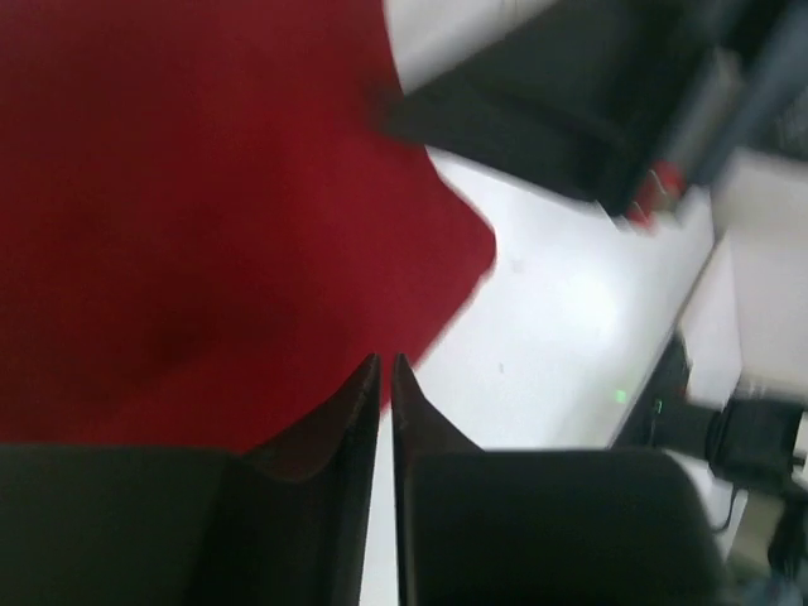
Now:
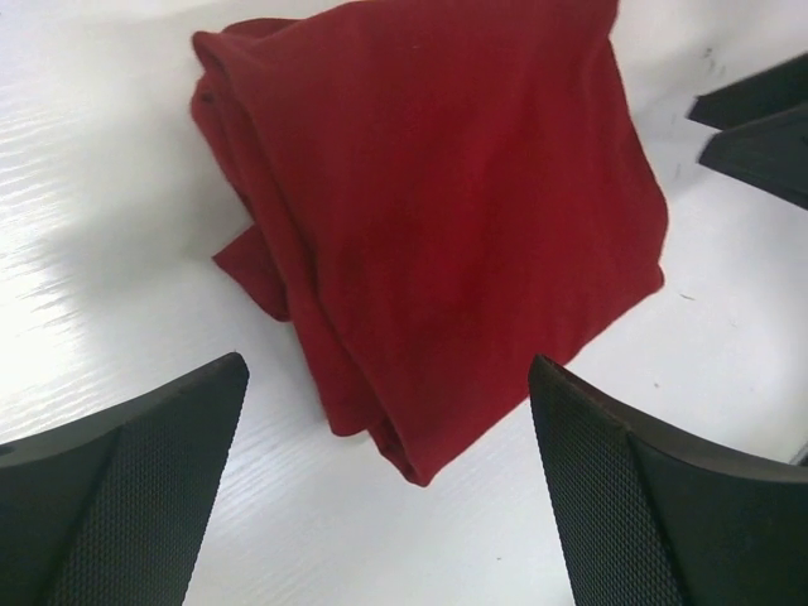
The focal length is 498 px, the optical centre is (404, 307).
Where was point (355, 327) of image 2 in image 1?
hidden
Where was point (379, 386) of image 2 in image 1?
hidden
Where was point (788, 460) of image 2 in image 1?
[636, 388]
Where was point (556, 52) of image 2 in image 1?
[270, 27]
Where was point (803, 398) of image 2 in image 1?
[642, 327]
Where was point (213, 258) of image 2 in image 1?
out of view
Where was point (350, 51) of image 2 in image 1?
out of view
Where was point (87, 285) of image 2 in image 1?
out of view
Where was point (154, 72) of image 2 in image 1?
out of view
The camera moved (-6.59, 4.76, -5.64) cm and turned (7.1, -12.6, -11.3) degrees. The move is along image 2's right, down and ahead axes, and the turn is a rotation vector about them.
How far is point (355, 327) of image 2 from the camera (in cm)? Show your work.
Match in image 1: hidden, so can't triangulate
Depth ≈ 20.7 cm
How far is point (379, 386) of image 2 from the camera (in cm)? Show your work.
Match in image 1: hidden, so can't triangulate
Depth ≈ 21.2 cm
